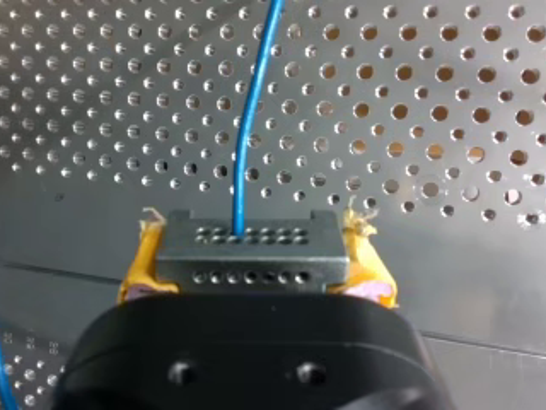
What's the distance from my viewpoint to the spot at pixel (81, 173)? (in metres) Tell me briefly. The spot at pixel (81, 173) has a depth from the camera of 0.334 metres.
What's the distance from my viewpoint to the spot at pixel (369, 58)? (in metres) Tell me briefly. The spot at pixel (369, 58) has a depth from the camera of 0.278 metres.
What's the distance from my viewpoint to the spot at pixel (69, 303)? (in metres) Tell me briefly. The spot at pixel (69, 303) has a depth from the camera of 0.350 metres.
